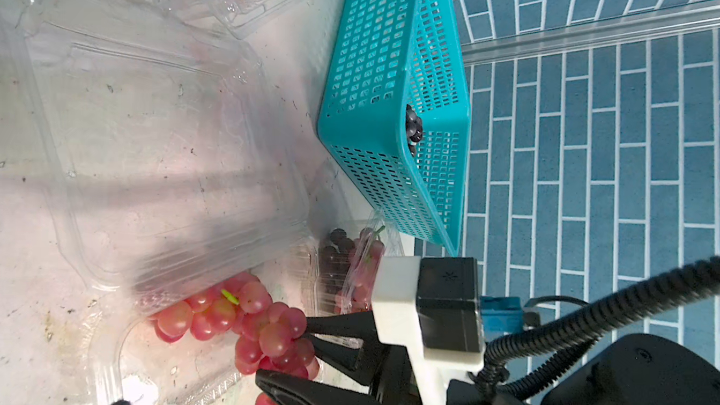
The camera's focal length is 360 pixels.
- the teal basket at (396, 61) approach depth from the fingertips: 28cm
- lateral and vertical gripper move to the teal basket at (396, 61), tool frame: right by 8cm, then up by 4cm
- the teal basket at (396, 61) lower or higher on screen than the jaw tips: higher
